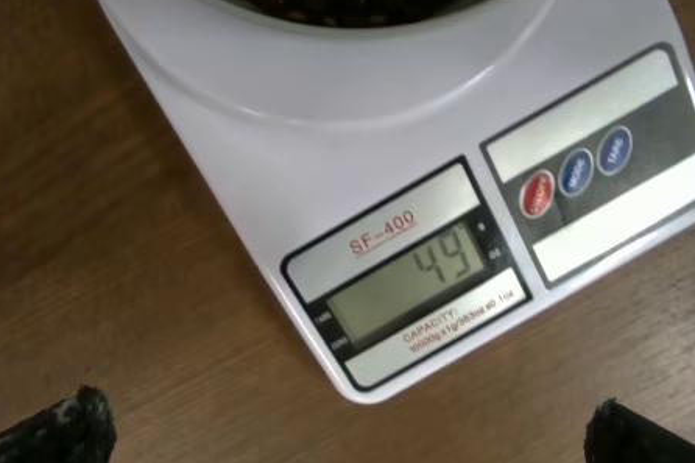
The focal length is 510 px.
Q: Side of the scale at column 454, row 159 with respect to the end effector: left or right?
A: right
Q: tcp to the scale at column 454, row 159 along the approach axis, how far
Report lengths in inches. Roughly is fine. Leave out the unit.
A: 3
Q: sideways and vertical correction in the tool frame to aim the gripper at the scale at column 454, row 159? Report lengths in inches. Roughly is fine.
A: right: 1 / up: 1
